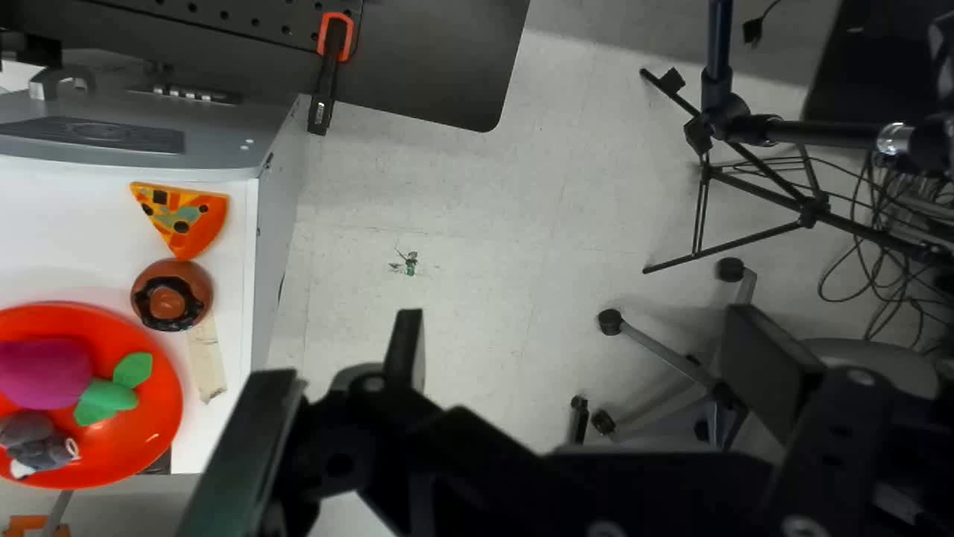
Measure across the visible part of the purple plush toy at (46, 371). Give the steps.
Real size ~ 5.8 cm
Edges: (46, 338), (46, 409)
Size in the image = 409 - 338 = 71 px
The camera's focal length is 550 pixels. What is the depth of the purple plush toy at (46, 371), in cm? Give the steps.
Distance = focal length * real size / size in the image = 550 * 5.8 / 71 = 44.9 cm
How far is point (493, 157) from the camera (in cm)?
127.7
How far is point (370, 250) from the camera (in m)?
1.303
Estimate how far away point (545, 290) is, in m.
1.437
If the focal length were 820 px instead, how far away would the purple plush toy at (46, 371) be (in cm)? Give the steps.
Distance = focal length * real size / size in the image = 820 * 5.8 / 71 = 67.0 cm
